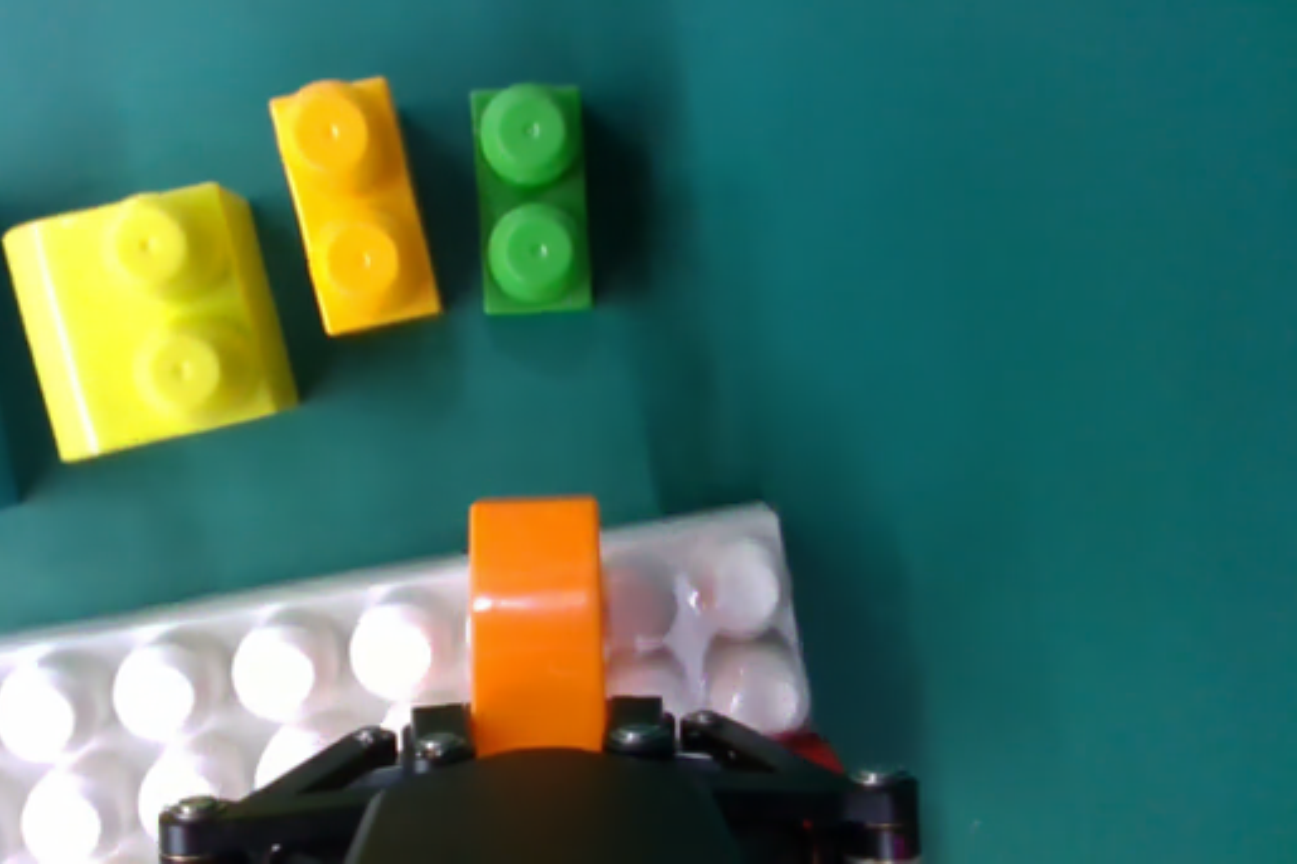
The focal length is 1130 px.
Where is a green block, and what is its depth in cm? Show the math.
Position in the image: (527, 117)
Endpoints: (524, 84), (539, 310)
Span in the image = √((539 − 524)² + (310 − 84)²) = 226 px
Physical span ≈ 6.0 cm
Depth = focal length × physical span / span in the image = 1130 × 6.0 / 226 = 30.0 cm
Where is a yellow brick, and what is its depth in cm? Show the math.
Position in the image: (134, 270)
Endpoints: (30, 349), (267, 288)
Span in the image = √((267 − 30)² + (349 − 288)²) = 245 px
Physical span ≈ 6.4 cm
Depth = focal length × physical span / span in the image = 1130 × 6.4 / 245 = 29.5 cm
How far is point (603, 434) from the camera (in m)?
0.349
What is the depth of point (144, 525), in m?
0.344
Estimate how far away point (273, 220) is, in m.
0.339
